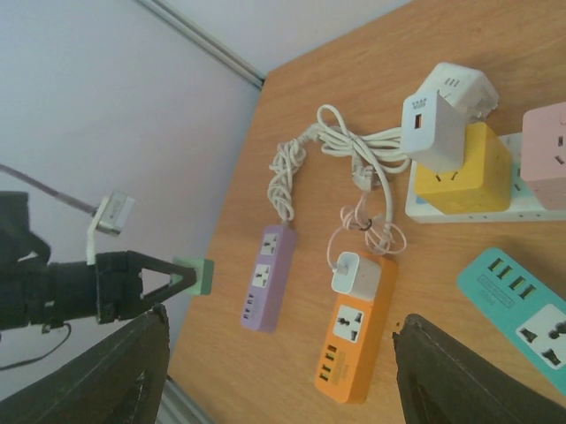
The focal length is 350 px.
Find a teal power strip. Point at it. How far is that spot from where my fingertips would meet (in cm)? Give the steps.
Where the fingertips would meet: pixel (282, 332), depth ≈ 9.5 cm
Teal power strip: pixel (523, 308), depth ≈ 26.6 cm
Ahead = object depth - fingertip depth = 26.6 - 9.5 = 17.1 cm
Right of the fingertips ≈ 18.8 cm
Down from the fingertips ≈ 4.3 cm
Total distance = sqrt(ahead^2 + right^2 + down^2) = sqrt(17.1^2 + 18.8^2 + 4.3^2) = 25.8 cm
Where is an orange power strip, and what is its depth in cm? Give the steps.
Location: (345, 371)
Edges: (331, 321), (381, 334)
Apparent span = sqrt((381 - 331)^2 + (334 - 321)^2) = 52 px
Physical span ≈ 5.6 cm
Distance from the camera = focal length * physical span / apparent span = 350 * 5.6 / 52 = 37.7 cm
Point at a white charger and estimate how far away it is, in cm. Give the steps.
Location: (356, 276)
Edges: (351, 295), (362, 257)
Apparent span = sqrt((362 - 351)^2 + (295 - 257)^2) = 40 px
Physical span ≈ 4.0 cm
Distance from the camera = focal length * physical span / apparent span = 350 * 4.0 / 40 = 35.0 cm
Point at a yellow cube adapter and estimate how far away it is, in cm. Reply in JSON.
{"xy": [476, 189], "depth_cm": 27.0}
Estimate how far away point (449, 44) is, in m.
0.45
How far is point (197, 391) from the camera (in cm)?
58.7
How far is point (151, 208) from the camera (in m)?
0.72
